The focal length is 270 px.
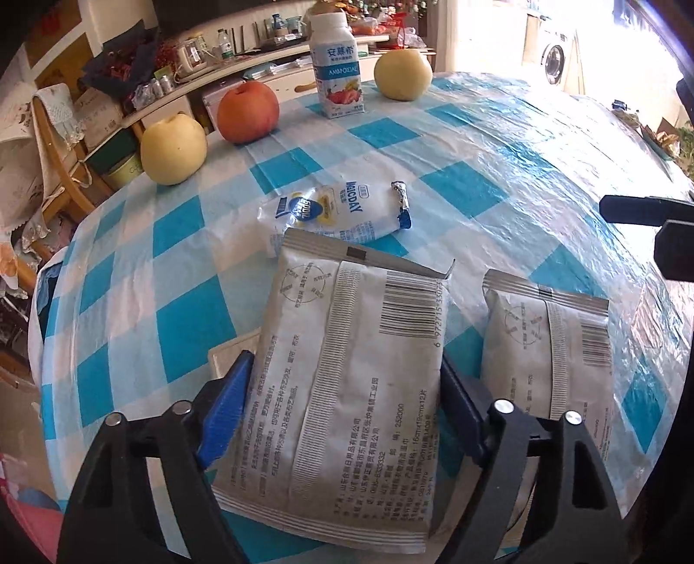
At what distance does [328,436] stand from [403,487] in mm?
35

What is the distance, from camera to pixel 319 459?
79mm

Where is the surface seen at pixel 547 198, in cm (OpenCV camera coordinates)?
(19.5, -8.1, 18.8)

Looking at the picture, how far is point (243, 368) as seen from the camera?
9.3cm

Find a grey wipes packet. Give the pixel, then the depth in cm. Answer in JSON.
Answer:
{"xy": [347, 369], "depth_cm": 9.5}

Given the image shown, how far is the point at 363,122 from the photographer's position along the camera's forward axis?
278mm

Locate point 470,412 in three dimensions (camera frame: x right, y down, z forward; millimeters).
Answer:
(39, 40, 68)

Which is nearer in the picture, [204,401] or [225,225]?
[204,401]

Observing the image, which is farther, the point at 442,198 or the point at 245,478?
the point at 442,198

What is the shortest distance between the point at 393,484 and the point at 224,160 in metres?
0.332

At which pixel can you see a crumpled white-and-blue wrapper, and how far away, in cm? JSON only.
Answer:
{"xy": [338, 213], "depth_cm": 16.1}

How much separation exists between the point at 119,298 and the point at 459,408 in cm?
26.3

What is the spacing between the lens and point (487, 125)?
0.268 metres

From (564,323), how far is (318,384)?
125mm

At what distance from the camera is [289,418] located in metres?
0.086

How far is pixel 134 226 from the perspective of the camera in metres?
0.230

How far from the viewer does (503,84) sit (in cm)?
39.9

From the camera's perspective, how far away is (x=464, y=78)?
39.7 cm

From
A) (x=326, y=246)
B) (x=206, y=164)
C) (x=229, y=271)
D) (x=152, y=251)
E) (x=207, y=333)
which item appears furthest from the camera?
(x=206, y=164)
